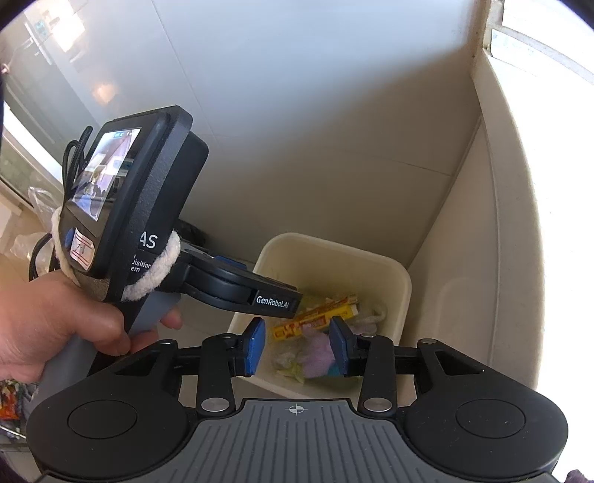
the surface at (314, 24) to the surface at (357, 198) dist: 27cm
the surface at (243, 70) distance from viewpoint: 26cm
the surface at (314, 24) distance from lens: 19cm
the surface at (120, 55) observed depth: 25cm
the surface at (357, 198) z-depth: 41cm
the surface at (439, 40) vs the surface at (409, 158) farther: the surface at (409, 158)
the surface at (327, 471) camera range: 4cm
